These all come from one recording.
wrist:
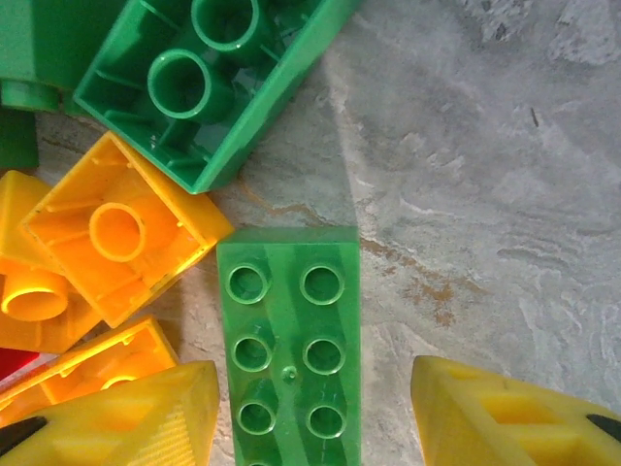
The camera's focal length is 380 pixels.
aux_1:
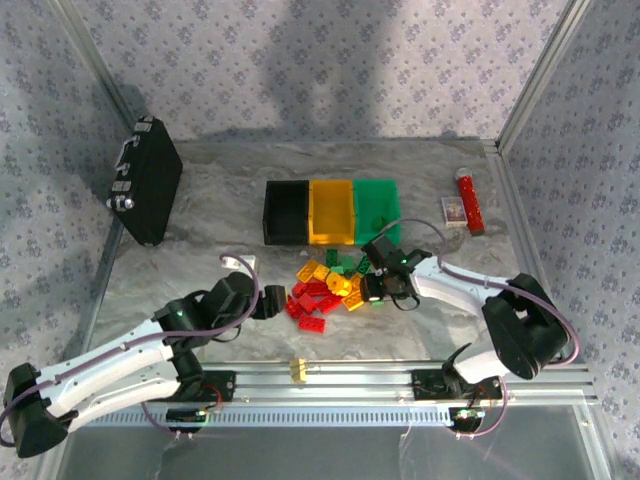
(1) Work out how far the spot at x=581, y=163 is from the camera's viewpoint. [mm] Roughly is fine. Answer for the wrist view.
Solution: 89
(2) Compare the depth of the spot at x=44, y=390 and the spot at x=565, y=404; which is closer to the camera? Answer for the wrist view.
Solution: spot at x=565, y=404
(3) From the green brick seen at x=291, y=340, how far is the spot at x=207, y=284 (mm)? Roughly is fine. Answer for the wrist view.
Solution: 35
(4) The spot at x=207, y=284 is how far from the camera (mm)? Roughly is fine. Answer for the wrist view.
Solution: 106
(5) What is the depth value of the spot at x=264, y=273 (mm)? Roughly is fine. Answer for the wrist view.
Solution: 79
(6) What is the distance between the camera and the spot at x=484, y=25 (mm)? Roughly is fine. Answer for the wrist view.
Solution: 86
